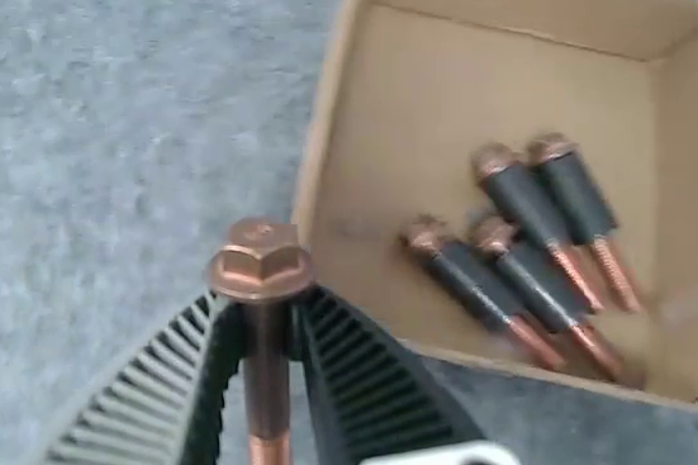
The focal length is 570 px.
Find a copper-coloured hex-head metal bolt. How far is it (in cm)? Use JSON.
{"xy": [556, 160], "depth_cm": 24.2}
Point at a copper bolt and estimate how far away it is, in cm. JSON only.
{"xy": [602, 248], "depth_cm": 23.9}
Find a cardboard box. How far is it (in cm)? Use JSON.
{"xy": [466, 46], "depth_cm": 27.3}
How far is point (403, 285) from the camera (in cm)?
23.9
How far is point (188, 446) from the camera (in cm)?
8.4
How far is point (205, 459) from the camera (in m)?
0.095
